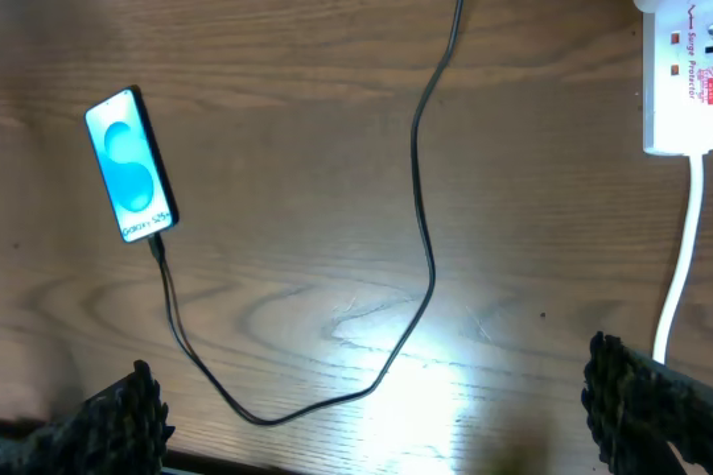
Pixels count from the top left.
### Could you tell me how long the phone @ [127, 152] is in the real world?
Somewhere around 155 mm.

